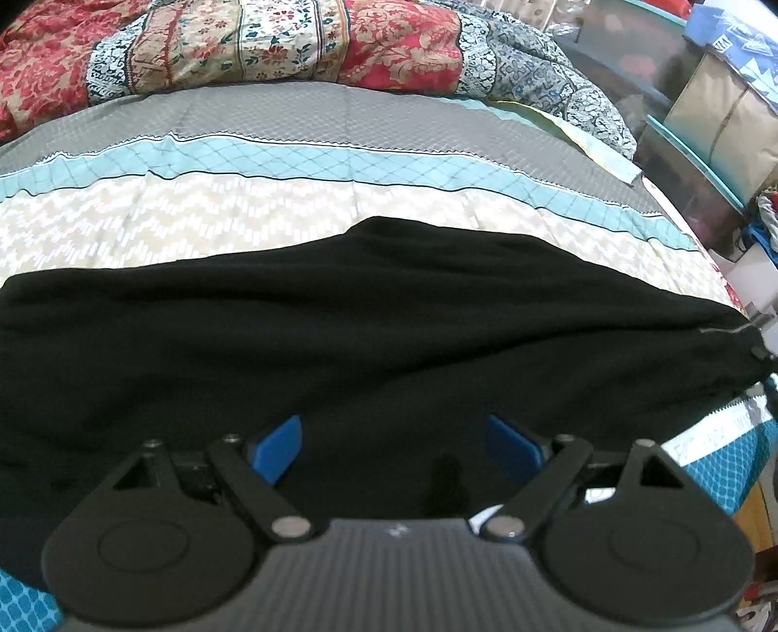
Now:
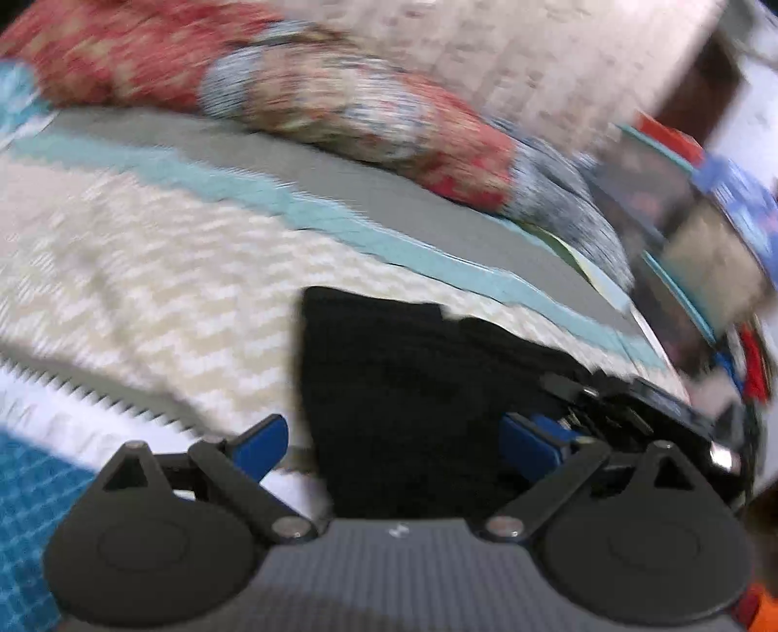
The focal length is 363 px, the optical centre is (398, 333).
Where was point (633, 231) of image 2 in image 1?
[631, 95]
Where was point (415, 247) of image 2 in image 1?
[324, 152]
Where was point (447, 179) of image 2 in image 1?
[375, 70]
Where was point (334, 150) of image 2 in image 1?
[234, 81]
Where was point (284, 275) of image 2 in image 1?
[139, 240]
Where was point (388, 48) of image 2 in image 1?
out of view
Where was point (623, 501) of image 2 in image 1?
on the gripper
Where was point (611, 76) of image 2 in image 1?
out of view
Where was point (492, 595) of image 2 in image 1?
on the gripper
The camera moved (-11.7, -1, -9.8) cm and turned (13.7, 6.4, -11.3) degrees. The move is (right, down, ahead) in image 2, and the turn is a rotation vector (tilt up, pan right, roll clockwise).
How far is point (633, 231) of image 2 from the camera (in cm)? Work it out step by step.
In image 1: (631, 95)
Lens distortion: too large to triangulate
Estimated depth ≈ 102.7 cm
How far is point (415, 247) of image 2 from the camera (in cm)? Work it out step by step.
In image 1: (324, 152)
Lens distortion: too large to triangulate
Estimated depth ≈ 49.5 cm
